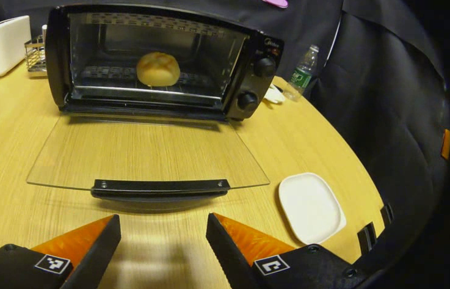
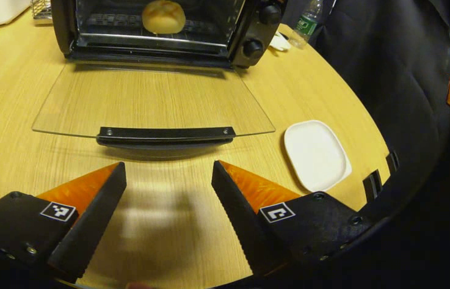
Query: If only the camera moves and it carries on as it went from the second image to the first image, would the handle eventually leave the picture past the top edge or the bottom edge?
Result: the bottom edge
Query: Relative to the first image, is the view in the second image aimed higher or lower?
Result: lower
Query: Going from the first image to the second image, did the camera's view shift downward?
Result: yes
